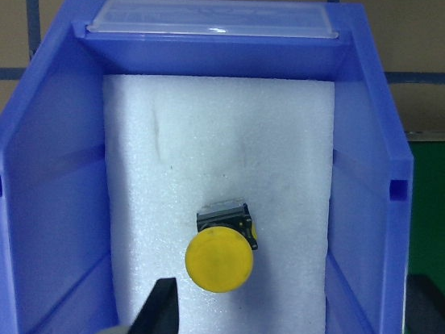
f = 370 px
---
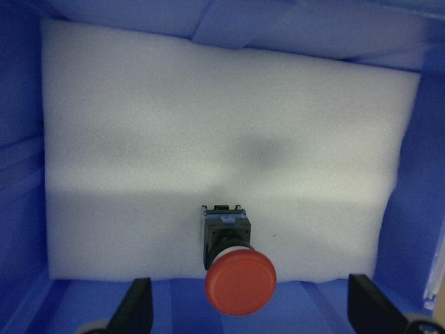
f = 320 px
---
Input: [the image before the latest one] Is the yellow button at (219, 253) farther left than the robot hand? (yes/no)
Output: Yes.
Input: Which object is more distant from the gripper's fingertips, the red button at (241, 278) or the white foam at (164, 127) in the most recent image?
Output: The white foam.
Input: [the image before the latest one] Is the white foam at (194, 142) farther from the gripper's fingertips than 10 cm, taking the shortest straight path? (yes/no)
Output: Yes.
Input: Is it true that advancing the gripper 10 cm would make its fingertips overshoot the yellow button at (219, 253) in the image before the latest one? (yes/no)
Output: Yes.
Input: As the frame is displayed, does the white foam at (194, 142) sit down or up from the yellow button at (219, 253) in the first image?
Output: Up.
